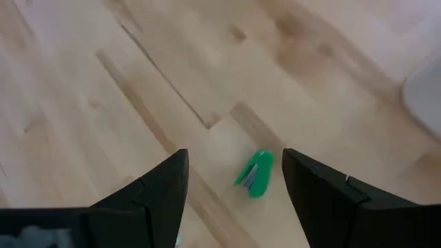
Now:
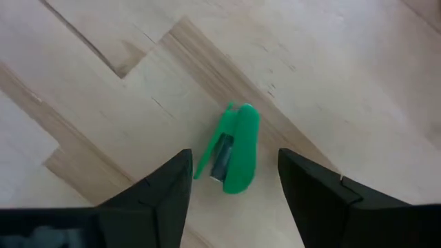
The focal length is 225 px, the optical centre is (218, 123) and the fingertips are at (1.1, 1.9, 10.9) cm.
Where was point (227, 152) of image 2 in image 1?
[256, 172]
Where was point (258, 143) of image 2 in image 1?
[271, 170]
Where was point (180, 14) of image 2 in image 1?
[240, 99]
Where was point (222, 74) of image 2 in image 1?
[261, 132]
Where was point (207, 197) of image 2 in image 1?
[240, 199]
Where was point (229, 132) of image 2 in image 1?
[258, 162]
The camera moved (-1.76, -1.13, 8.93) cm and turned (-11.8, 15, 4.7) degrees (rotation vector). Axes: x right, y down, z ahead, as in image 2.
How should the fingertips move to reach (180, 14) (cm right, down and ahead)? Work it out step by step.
In image 1: (240, 99)
Lens distortion: small
Corrected for the turn = (240, 99) rotated by (11.8, -15, -4.7) degrees = (176, 50)
Disparity in y = 50 - 14 = 36 px
Pixels from centre = 50 - 123 = -73 px
Depth = (focal length × move down - pixels from centre × move ahead) / disparity = (225 × (-1.13) - (-73) × 8.93) / 36 = (-254.25 - (-651.89)) / 36 = 397.64 / 36 = 11.0 cm
Right of the camera = (x - centre x) × depth / focal length = (180 - 218) × 11.0 / 225 = -1.9 cm
Down from the camera = (y - centre y) × depth / focal length = (14 - 123) × 11.0 / 225 = -5.3 cm
Offset = (right, down, depth) - fingertips = (-1.9, -5.3, 11.0) - (1.1, 1.9, 10.9) = (-3.0, -7.2, 0.1) cm
Between the fingers? no
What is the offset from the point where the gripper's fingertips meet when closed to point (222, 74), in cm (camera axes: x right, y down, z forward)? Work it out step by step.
In image 1: (261, 132)
Lens distortion: small
Corrected for the turn = (261, 132) rotated by (11.8, -15, -4.7) degrees = (200, 84)
Disparity in x = 200 - 222 = -22 px
Pixels from centre = 200 - 218 = -18 px
Depth = (focal length × move right - pixels from centre × move ahead) / disparity = (225 × (-1.76) - (-18) × 8.93) / (-22) = (-396 - (-160.74)) / (-22) = -235.26 / (-22) = 10.7 cm
Right of the camera = (x - centre x) × depth / focal length = (222 - 218) × 10.7 / 225 = 0.2 cm
Down from the camera = (y - centre y) × depth / focal length = (74 - 123) × 10.7 / 225 = -2.3 cm
Offset = (right, down, depth) - fingertips = (0.2, -2.3, 10.7) - (1.1, 1.9, 10.9) = (-0.9, -4.2, -0.2) cm
Between the fingers? no
